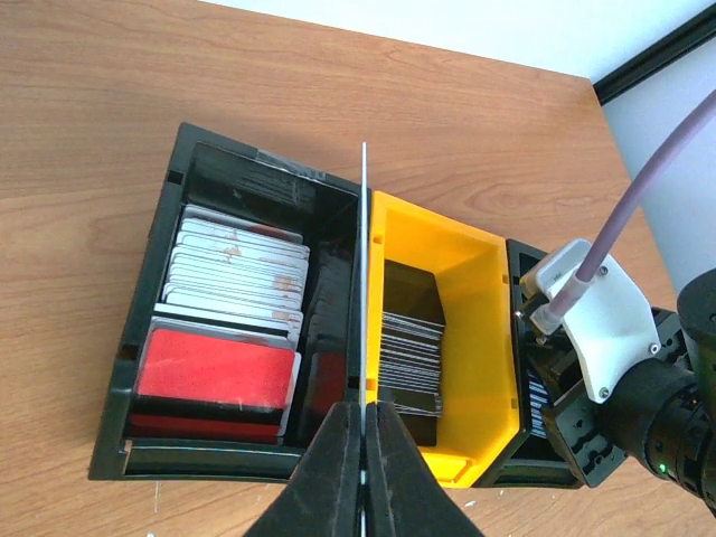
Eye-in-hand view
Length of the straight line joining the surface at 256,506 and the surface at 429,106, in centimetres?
39.5
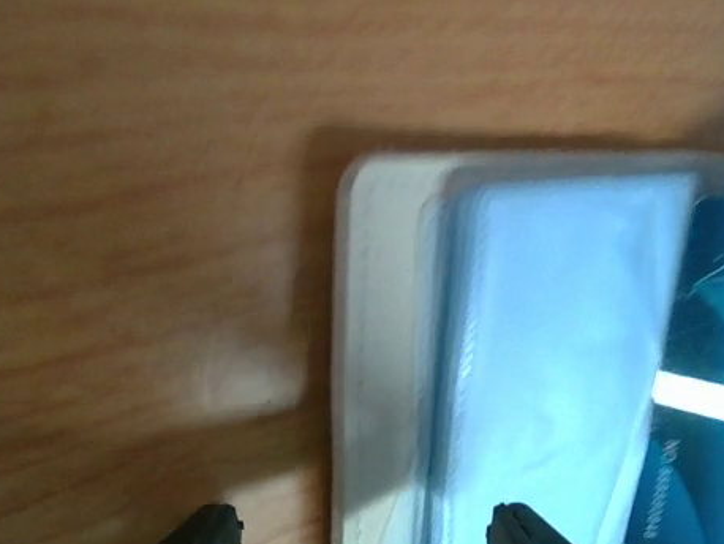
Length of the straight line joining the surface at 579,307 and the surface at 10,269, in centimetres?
8.8
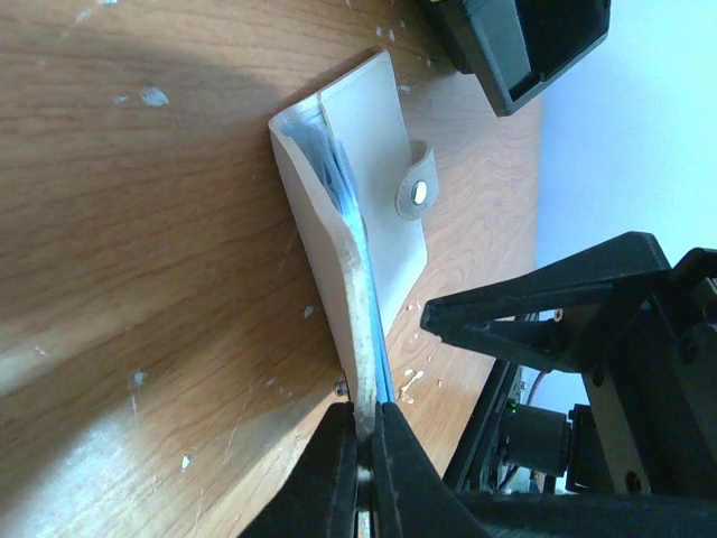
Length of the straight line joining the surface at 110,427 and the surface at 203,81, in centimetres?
7.9
